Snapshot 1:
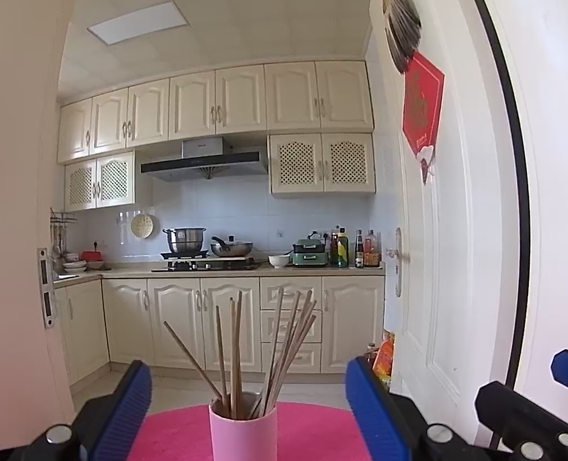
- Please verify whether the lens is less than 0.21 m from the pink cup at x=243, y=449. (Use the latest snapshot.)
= No.
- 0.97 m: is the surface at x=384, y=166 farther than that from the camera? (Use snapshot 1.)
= Yes.
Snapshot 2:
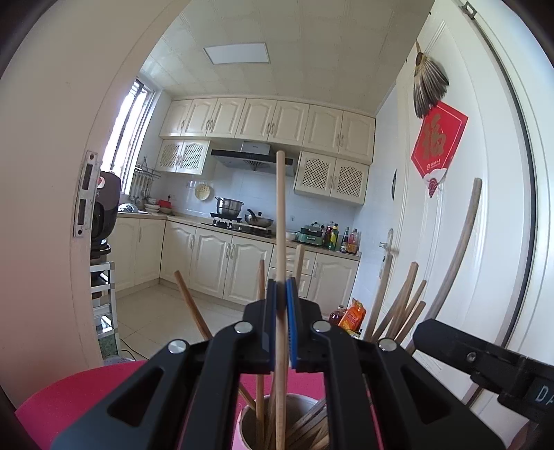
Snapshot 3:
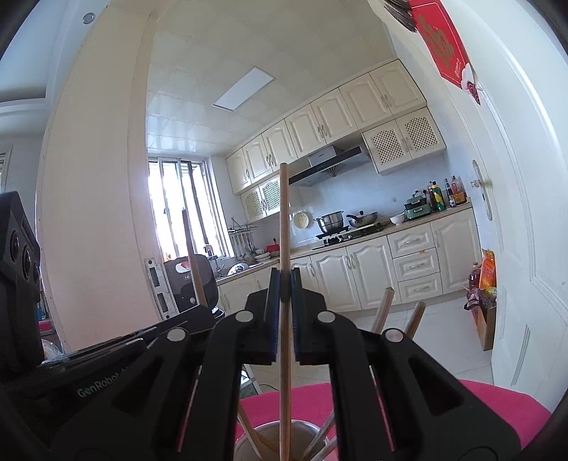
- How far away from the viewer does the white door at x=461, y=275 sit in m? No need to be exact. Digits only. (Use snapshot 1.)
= 0.7
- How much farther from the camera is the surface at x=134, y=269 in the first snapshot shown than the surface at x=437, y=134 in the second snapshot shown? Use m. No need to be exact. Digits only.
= 1.9
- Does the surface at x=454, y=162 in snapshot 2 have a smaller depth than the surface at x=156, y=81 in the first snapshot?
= Yes.
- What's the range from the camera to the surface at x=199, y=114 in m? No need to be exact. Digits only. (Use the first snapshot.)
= 2.4
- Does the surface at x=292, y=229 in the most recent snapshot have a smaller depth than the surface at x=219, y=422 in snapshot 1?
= No.
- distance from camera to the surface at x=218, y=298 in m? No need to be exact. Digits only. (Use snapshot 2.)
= 2.1
